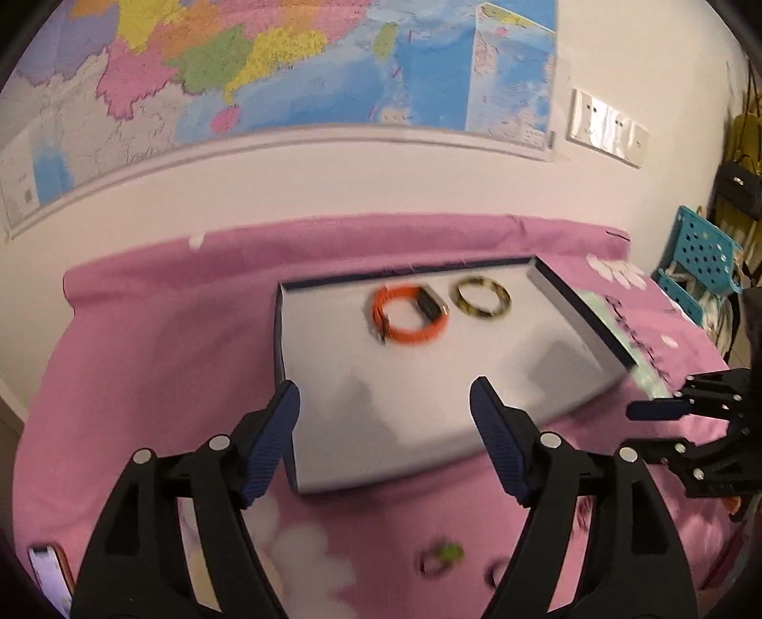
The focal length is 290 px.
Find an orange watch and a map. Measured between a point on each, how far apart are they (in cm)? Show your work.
Orange watch: pixel (429, 304), depth ≈ 26.0 cm
Map: pixel (461, 78), depth ≈ 25.5 cm
Gap in the image plane ≈ 26.8 cm
Depth gap = 26.0 - 25.5 = 0.5 cm
Distance = √(gap in the image plane² + depth gap²) = √(26.8² + 0.5²) = 26.8 cm
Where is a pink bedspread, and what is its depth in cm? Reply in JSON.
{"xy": [162, 357], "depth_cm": 20.6}
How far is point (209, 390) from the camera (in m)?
0.191
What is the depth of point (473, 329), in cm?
26.2
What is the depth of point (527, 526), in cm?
4.5
